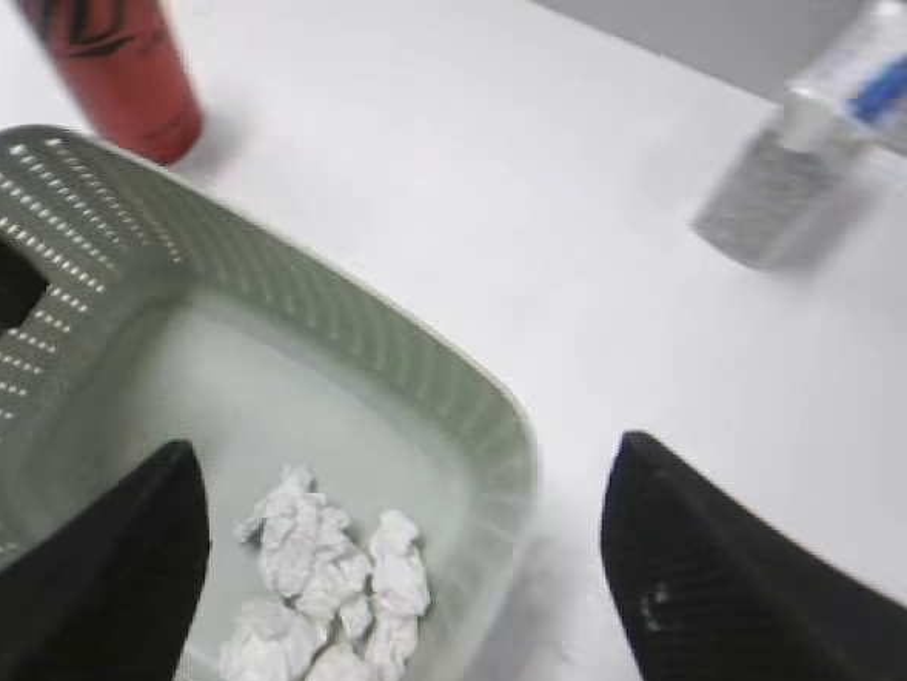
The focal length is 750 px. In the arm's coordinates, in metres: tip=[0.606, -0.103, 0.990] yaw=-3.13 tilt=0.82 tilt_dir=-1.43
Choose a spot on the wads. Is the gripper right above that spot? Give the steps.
Wads: pixel (325, 609)
Going straight down, the gripper lands at: (468, 583)
Offset right in the image ≈ -0.057 m
Offset up in the image ≈ -0.007 m
Image right, in the arm's axes = (cos(yaw), sin(yaw)) = (cos(-3.13), sin(-3.13)) = (-1.000, -0.012)
Image up, in the arm's axes = (-sin(yaw), cos(yaw)) = (0.012, -1.000)
Move = offset right × image right + offset up × image up = -0.057 × (-1.000, -0.012) + (-0.007) × (0.012, -1.000) = (0.057, 0.008) m
New position = tip + move = (0.606, -0.103) + (0.057, 0.008) = (0.663, -0.095) m
Distance to move = √(0.057² + 0.008²) = 0.058 m
Lined up (within 0.02 m)? 0.058 ≥ 0.02, so no
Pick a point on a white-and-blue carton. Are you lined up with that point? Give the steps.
White-and-blue carton: pixel (815, 139)
Going straight down, the gripper lands at: (468, 583)
Offset right in the image ≈ 0.133 m
Offset up in the image ≈ 0.146 m
Image right, in the arm's axes = (cos(yaw), sin(yaw)) = (cos(-3.13), sin(-3.13)) = (-1.000, -0.012)
Image up, in the arm's axes = (-sin(yaw), cos(yaw)) = (0.012, -1.000)
Move = offset right × image right + offset up × image up = 0.133 × (-1.000, -0.012) + 0.146 × (0.012, -1.000) = (-0.131, -0.148) m
New position = tip + move = (0.606, -0.103) + (-0.131, -0.148) = (0.475, -0.251) m
Distance to move = √((-0.131)² + (-0.148)²) = 0.198 m
Lined up (within 0.02 m)? 0.198 ≥ 0.02, so no
